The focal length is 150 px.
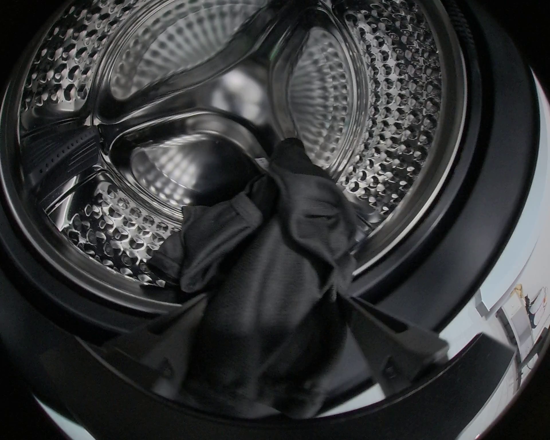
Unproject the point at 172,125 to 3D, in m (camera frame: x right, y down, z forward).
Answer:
(-0.156, -0.144, 0.176)

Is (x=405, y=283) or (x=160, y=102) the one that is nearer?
(x=160, y=102)

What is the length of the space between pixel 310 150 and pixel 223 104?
16.9 centimetres

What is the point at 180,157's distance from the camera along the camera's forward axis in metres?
0.212

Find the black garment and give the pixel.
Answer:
(270, 257)

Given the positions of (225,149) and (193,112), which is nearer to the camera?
(193,112)

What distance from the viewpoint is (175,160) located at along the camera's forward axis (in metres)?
0.212

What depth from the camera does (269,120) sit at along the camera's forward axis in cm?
20.7

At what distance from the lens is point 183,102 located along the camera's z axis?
0.158 metres

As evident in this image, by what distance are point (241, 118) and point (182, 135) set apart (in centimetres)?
9.7

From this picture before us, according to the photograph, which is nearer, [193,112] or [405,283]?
[193,112]

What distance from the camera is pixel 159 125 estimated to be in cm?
17.0

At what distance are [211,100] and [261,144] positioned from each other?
10.5cm

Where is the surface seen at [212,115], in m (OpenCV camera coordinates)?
(-0.093, -0.154, 0.184)

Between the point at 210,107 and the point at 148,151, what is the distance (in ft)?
0.420

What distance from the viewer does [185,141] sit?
0.199 meters

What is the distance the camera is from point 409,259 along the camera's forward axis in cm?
21.0

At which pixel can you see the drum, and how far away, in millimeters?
[230,87], 160 millimeters

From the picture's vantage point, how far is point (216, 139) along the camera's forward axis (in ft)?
0.693
